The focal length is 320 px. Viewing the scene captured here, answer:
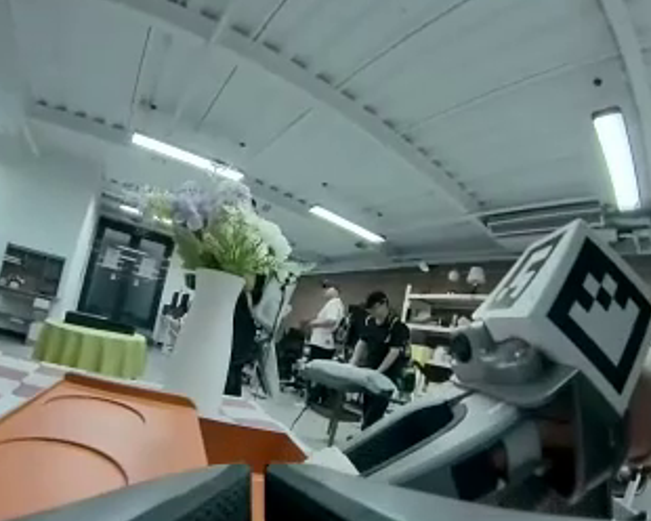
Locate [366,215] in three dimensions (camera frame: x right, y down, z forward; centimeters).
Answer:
(58.8, -64.6, 464.5)

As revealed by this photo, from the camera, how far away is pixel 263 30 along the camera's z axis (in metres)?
2.024

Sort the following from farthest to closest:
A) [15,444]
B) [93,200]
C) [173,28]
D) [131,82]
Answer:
1. [93,200]
2. [131,82]
3. [173,28]
4. [15,444]

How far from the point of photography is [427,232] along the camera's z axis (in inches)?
183.01

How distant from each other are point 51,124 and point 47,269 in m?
1.788

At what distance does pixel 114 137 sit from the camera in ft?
10.407

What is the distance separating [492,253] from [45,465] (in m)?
4.895

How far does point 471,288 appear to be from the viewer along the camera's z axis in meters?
4.117

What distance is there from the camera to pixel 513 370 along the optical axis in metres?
0.138

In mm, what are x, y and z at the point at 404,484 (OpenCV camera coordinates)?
(36, 89, 112)

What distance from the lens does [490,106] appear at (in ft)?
7.805

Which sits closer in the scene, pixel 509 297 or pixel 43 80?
pixel 509 297

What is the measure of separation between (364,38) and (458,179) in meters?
1.934

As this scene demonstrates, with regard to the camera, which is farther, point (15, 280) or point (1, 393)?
point (15, 280)

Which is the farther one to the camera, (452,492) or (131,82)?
(131,82)

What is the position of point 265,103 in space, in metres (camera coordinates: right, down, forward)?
(-0.498, -1.448, 2.792)

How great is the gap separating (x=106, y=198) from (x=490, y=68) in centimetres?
435.3

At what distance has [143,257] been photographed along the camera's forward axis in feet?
12.389

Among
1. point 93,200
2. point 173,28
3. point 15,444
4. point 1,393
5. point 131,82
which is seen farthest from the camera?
point 93,200

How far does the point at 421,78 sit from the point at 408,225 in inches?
99.28

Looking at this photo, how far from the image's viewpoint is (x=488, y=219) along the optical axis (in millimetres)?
3848

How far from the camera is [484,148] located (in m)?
2.885

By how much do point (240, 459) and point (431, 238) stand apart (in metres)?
4.831
